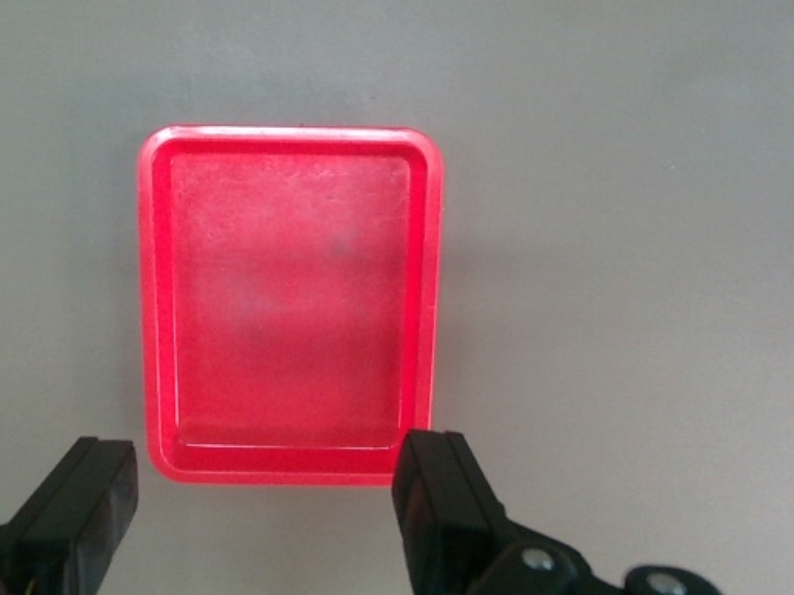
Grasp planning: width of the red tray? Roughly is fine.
approximately 10 inches
